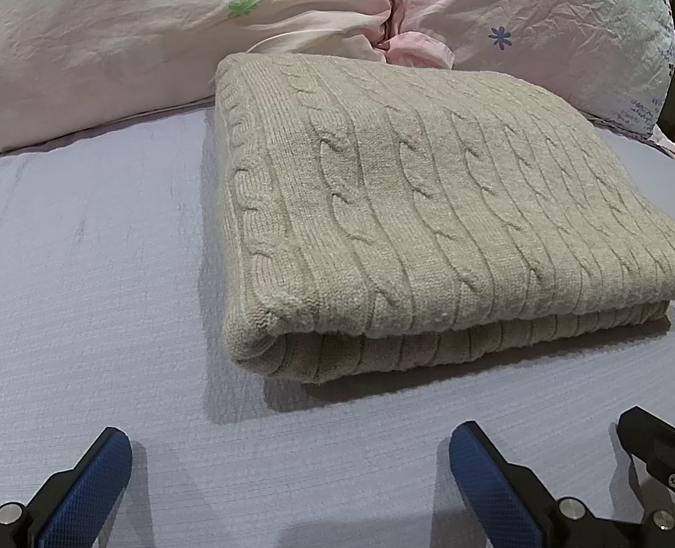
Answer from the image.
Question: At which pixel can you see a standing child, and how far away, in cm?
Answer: I can't answer that: there isn't a standing child in the photo.

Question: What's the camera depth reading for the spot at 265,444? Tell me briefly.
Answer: 11.2 cm or so.

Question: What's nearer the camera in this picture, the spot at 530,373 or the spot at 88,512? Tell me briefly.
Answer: The spot at 88,512, it seems.

